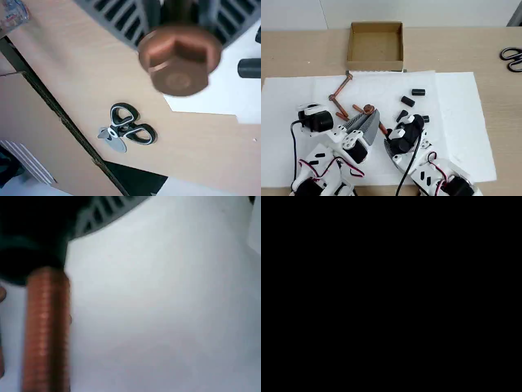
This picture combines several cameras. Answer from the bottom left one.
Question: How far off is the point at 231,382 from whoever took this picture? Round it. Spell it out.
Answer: nineteen centimetres

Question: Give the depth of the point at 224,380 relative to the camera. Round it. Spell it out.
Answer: twenty centimetres

